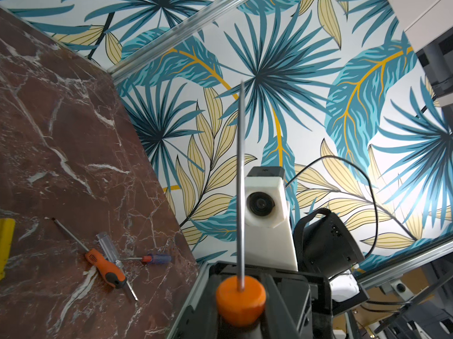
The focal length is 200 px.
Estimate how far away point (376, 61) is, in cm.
64.0
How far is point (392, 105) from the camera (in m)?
0.641
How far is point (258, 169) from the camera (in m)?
0.161
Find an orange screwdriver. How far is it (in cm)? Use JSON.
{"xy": [112, 275], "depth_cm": 33.9}
